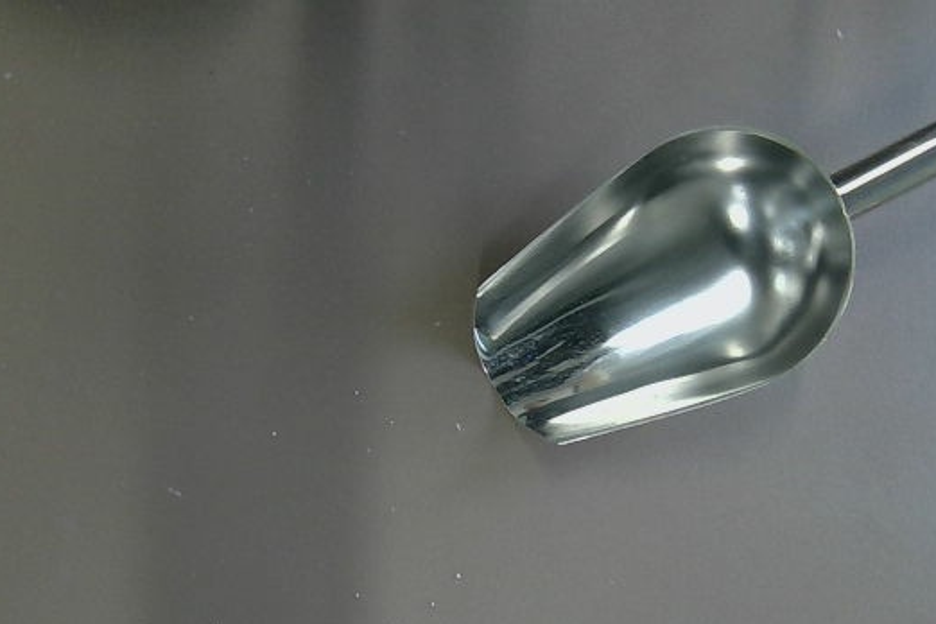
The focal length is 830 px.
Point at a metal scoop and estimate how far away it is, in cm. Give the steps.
Location: (671, 287)
Edges: (716, 127), (842, 310)
Size in pixels = √((842 − 716)² + (310 − 127)²) = 222 px
Real size ≈ 8.3 cm
Depth = focal length × real size ÷ size in pixels = 830 × 8.3 ÷ 222 = 31.0 cm
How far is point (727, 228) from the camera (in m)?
0.315
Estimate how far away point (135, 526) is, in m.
0.339
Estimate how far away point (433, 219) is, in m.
0.337
